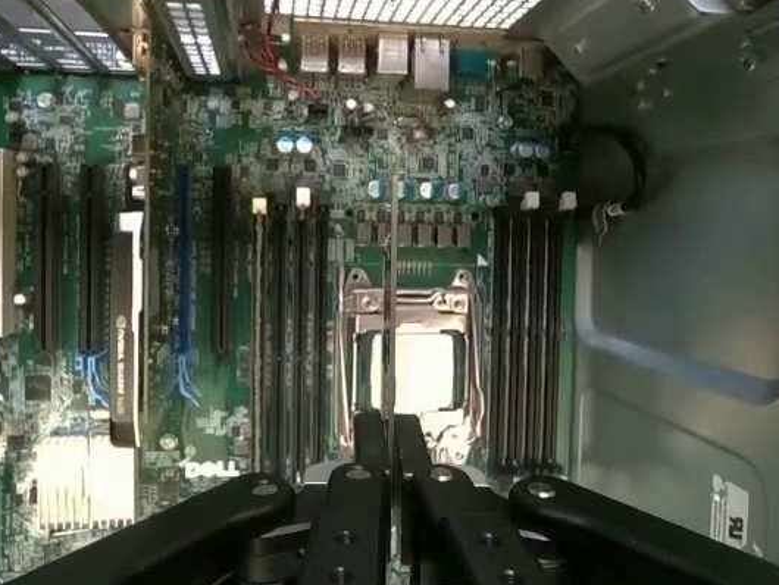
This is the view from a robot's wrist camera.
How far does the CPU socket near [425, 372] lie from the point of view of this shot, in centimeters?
Close to 29.4 cm.

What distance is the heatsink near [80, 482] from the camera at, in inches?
Roughly 10.7 in.

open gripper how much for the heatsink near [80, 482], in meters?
Close to 0.045 m.

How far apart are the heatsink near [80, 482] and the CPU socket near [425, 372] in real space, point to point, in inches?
Best guess: 6.9 in.

